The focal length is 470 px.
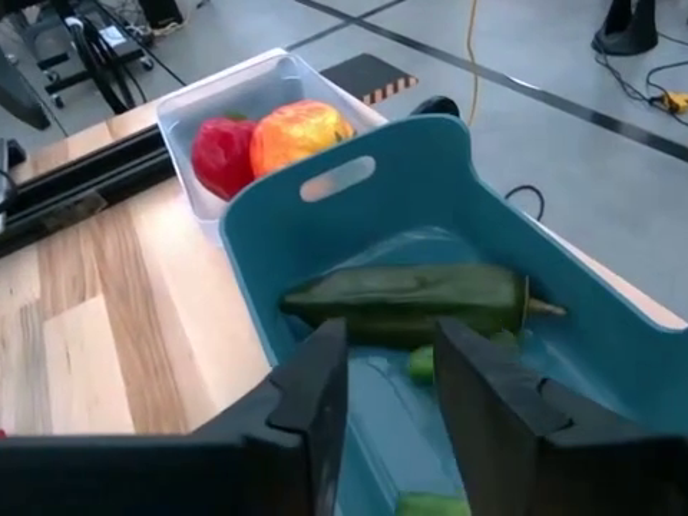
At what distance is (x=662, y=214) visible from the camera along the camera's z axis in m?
1.333

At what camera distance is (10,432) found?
271 mm

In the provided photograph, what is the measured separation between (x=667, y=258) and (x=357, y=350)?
1.292 meters

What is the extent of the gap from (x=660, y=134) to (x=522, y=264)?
1.710 metres

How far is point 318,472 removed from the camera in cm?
6.6

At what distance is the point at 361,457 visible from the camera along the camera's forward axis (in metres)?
0.215

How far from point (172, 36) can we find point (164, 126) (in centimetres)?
340.0

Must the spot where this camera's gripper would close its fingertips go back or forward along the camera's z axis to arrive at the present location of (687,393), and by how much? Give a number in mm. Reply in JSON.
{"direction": "forward", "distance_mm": 50}

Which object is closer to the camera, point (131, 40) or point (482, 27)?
point (482, 27)

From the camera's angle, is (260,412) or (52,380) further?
(52,380)

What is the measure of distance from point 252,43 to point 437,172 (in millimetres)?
2943

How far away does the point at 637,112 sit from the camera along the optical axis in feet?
5.508

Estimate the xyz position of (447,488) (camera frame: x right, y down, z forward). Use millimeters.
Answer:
(45, 100, 201)

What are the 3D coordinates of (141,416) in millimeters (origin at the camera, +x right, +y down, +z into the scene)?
(-114, 89, 261)

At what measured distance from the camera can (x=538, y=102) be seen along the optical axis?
6.084 ft

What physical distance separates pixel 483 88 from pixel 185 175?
1.954 m

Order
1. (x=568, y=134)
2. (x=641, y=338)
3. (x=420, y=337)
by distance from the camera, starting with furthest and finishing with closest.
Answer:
1. (x=568, y=134)
2. (x=420, y=337)
3. (x=641, y=338)

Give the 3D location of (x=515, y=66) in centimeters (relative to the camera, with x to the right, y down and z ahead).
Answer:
(77.1, -86.2, 209.0)

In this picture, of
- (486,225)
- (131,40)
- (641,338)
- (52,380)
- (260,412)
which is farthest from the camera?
(131,40)

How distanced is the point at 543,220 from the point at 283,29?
223.8 centimetres

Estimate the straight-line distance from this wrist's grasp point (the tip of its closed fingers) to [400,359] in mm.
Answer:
147

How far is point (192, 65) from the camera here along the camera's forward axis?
2814 millimetres

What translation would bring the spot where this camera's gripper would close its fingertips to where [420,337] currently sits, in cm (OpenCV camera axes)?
(2.8, 2.2, 13.4)

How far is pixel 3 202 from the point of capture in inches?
15.78

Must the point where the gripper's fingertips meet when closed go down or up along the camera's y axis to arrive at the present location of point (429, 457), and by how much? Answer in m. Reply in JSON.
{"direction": "down", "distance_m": 0.072}

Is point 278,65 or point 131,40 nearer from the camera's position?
point 278,65

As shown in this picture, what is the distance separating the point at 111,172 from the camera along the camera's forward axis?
42.1 centimetres
